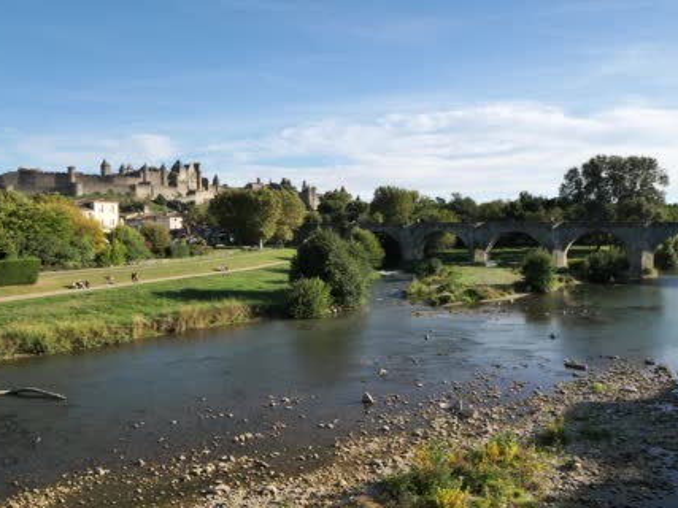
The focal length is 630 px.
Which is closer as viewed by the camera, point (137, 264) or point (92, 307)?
point (92, 307)

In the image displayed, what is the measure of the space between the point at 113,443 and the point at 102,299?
758 inches

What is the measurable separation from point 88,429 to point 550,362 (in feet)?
56.6

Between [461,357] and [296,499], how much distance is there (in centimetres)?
1434

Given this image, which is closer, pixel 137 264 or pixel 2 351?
pixel 2 351

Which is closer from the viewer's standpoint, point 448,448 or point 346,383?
point 448,448

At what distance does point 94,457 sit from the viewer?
1607cm

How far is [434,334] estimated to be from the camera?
31.5 m

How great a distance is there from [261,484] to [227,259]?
1882 inches

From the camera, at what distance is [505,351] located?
2740 cm

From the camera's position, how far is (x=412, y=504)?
12.6m

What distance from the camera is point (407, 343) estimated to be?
29.3 m

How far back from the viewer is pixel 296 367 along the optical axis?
985 inches

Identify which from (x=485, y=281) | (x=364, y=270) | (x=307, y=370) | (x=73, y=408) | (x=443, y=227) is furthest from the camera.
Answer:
(x=443, y=227)

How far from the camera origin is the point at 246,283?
43.7 m

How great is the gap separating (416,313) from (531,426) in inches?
830

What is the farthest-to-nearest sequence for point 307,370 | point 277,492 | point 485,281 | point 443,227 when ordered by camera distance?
1. point 443,227
2. point 485,281
3. point 307,370
4. point 277,492

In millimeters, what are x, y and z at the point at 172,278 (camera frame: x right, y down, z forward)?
(-11668, 1732, 44400)

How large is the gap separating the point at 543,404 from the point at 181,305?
22.1 meters

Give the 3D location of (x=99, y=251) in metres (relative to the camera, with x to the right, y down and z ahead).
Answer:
(-20.54, -0.20, 54.53)

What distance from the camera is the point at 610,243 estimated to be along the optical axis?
76.9 meters

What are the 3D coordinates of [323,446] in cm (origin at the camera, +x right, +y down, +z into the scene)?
(-41, 507, 1649)

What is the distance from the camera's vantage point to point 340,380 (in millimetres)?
23027
